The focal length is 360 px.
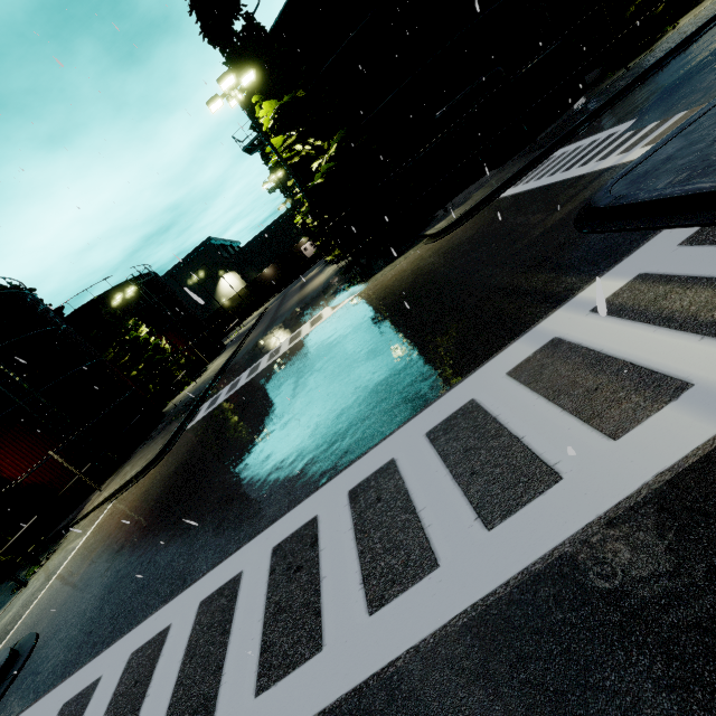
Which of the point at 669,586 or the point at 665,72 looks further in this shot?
the point at 665,72

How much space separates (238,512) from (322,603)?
357 centimetres

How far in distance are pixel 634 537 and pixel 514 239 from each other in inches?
315

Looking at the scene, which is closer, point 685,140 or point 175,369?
point 685,140

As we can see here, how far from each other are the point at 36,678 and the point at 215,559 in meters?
4.68

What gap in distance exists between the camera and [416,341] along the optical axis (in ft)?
25.9

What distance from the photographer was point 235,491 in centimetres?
778

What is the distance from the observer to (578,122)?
1396 centimetres

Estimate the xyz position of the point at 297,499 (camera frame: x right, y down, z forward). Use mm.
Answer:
(-1005, 2333, 5902)

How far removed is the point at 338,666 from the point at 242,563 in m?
2.78

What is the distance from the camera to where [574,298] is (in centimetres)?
536

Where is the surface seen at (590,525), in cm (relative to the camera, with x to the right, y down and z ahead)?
(182, 131, 281)

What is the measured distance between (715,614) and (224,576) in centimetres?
567

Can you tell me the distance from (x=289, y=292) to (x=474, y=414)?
51505 mm

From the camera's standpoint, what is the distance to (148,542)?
345 inches

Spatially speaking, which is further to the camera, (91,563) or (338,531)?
(91,563)

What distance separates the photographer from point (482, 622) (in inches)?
108

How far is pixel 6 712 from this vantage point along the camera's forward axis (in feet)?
21.5

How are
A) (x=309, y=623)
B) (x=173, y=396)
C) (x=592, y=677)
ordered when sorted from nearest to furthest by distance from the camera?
1. (x=592, y=677)
2. (x=309, y=623)
3. (x=173, y=396)

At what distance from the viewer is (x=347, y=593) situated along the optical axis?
3.78 metres

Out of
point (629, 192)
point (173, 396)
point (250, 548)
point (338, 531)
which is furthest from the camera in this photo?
point (173, 396)

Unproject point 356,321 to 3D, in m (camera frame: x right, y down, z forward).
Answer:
(-0.06, -1.31, 12.86)

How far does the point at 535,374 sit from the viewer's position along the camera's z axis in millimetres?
4590
